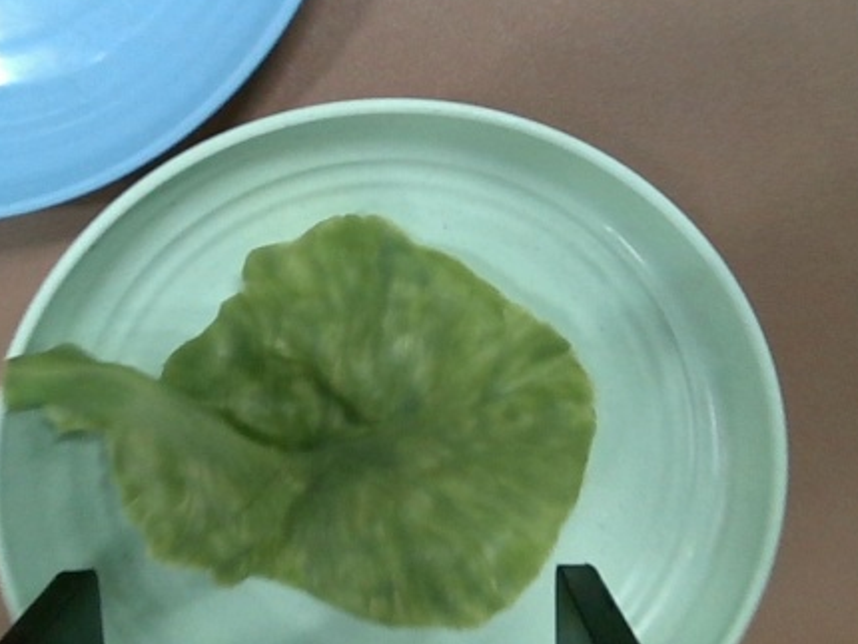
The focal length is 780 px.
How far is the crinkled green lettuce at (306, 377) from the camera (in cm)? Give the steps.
Real span ~ 10.0 cm
Edge pixels: (256, 575), (347, 216)
Apparent span = sqrt((347 - 256)**2 + (575 - 216)**2) = 370 px
Distance = focal length * real span / apparent span = 780 * 10.0 / 370 = 21.1 cm
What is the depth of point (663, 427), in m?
0.207
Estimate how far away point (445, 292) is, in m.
0.198
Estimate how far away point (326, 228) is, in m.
0.191
